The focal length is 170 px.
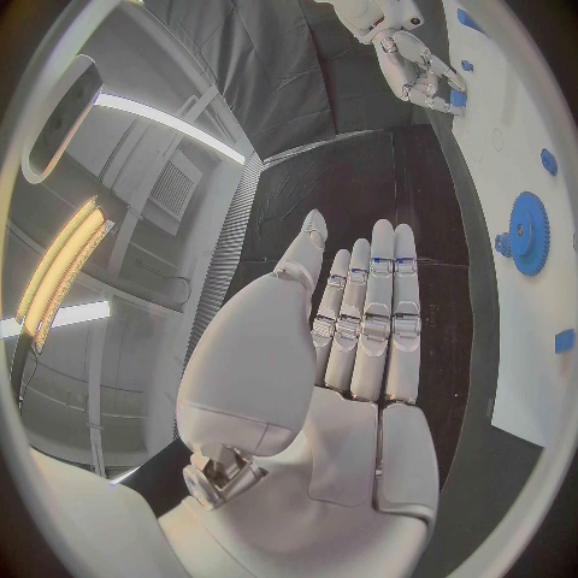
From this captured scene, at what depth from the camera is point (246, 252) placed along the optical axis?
1.183m

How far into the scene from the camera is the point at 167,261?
1.560m

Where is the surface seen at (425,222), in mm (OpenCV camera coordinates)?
(597, -249, 548)

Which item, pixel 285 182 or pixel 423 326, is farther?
pixel 285 182

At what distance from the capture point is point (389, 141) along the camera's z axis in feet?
2.381

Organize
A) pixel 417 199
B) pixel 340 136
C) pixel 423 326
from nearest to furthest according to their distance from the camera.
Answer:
1. pixel 423 326
2. pixel 417 199
3. pixel 340 136

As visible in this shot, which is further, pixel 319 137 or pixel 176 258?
pixel 176 258

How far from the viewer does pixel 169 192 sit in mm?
1468

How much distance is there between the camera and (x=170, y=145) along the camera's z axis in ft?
3.898

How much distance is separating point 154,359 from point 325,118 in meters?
2.368

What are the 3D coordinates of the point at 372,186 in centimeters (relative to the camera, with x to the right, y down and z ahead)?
(43.7, -45.4, 73.4)

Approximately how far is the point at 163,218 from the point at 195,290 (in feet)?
2.752

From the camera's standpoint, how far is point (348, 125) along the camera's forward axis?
0.890 metres

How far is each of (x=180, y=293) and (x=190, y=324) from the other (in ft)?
1.211

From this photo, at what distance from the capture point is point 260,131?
1068 millimetres

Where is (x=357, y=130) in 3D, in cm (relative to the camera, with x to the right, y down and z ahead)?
(47.8, -93.4, 89.7)

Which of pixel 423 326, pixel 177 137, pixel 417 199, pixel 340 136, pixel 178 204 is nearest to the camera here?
pixel 423 326

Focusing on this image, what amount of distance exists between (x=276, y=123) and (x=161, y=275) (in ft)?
5.564

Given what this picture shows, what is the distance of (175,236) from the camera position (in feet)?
5.343

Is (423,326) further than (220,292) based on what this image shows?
No

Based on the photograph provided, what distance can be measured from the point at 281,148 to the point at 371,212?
0.950 metres

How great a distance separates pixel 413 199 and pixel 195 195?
223.5 cm

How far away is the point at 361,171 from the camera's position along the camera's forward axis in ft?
2.588
